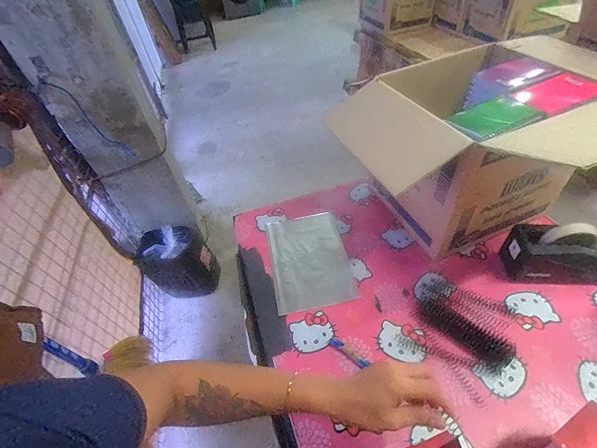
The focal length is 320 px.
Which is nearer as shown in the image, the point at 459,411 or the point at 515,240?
the point at 459,411

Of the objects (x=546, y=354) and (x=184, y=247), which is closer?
(x=546, y=354)

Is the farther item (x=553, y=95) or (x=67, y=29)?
(x=67, y=29)

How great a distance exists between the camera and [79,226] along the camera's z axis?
1.179 meters

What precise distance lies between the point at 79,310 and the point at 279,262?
2.613 ft

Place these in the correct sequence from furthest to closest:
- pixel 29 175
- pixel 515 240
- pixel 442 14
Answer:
pixel 442 14 > pixel 29 175 > pixel 515 240

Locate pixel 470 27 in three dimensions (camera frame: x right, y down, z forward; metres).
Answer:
(1.125, -1.291, 2.076)

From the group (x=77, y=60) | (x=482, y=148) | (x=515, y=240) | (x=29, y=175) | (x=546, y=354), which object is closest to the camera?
(x=482, y=148)

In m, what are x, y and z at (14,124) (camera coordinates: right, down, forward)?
(-0.886, -0.310, 0.986)

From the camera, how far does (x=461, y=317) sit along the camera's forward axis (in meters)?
0.600

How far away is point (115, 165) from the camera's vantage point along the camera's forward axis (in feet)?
4.721

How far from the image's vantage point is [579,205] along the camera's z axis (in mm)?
762

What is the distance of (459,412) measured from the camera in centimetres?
49.6

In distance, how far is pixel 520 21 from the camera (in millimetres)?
1788

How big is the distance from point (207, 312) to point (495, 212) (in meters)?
1.460

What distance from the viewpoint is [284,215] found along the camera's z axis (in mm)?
839

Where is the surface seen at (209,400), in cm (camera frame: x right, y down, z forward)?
(-11.0, 21.8, 39.0)

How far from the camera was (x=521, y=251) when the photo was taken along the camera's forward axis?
0.611m

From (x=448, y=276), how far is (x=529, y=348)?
0.178 metres

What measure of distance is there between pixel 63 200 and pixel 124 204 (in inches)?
18.75

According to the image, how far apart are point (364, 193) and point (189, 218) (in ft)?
3.905

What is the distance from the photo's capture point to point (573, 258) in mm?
593

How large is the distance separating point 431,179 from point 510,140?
0.488 ft
